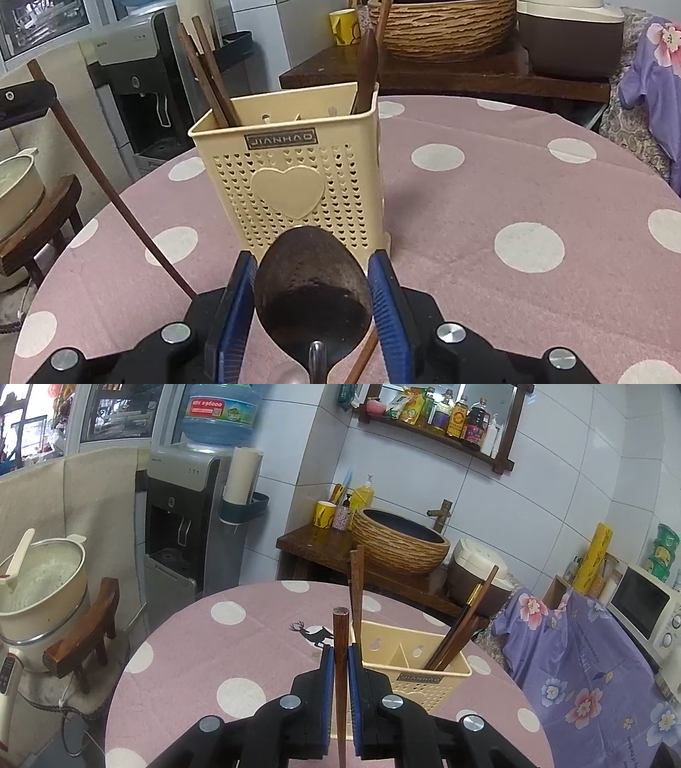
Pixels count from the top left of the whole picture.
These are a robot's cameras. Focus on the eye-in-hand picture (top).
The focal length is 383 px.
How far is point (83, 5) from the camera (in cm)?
97.4
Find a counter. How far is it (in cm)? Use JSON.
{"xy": [469, 73], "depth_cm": 72.4}
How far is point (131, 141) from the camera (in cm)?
111.1
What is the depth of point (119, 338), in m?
0.301
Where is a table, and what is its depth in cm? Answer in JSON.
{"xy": [531, 321], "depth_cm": 23.9}
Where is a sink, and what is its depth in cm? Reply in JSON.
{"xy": [444, 17], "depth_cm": 72.1}
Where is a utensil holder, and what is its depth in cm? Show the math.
Location: (293, 172)
Endpoints: (213, 184), (380, 174)
Size in the image = √((380 - 213)² + (184 - 174)²) = 167 px
Actual size ≈ 13.3 cm
Distance from the camera = focal length · actual size / size in the image = 383 · 13.3 / 167 = 30.5 cm
